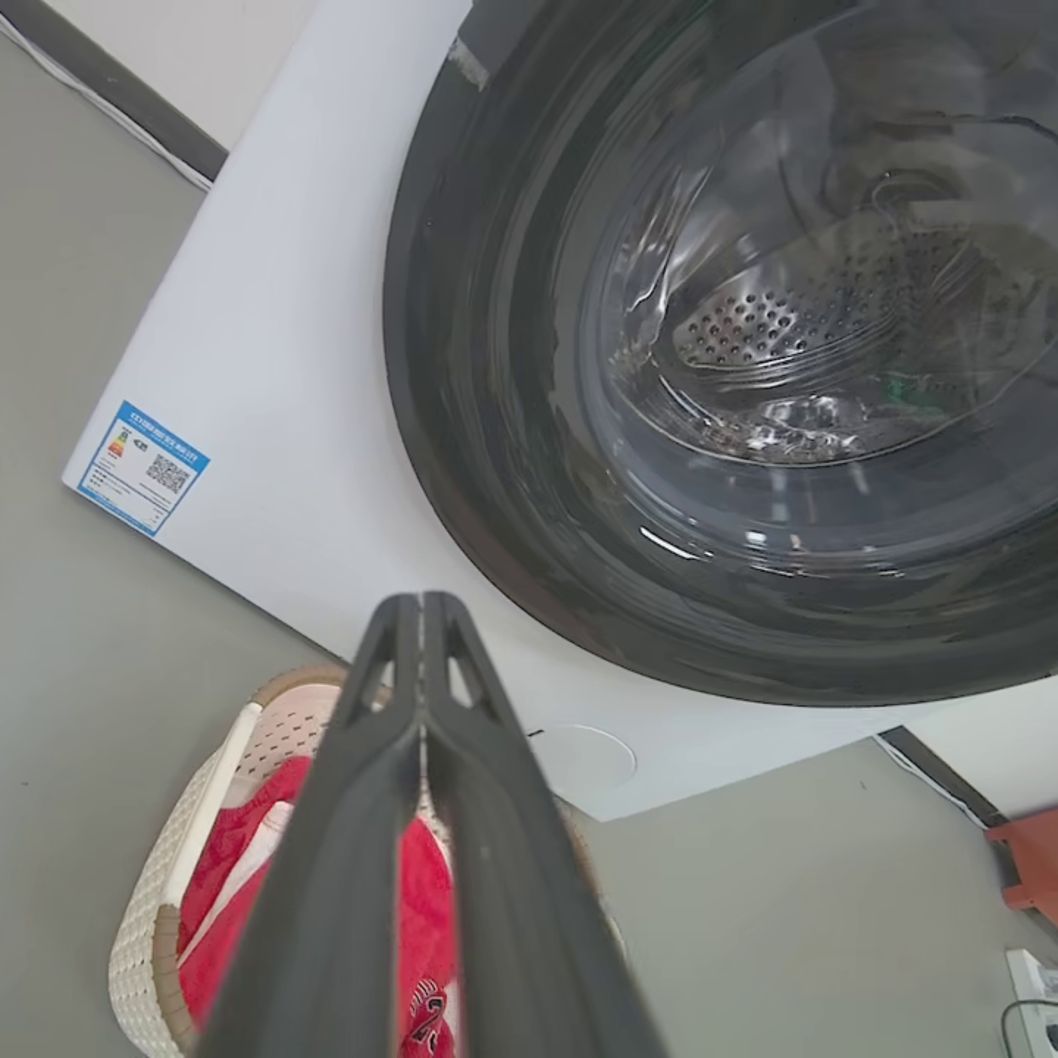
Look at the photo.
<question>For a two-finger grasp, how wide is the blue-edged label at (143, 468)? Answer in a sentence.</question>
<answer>The blue-edged label at (143, 468) is approximately 73 mm in width.</answer>
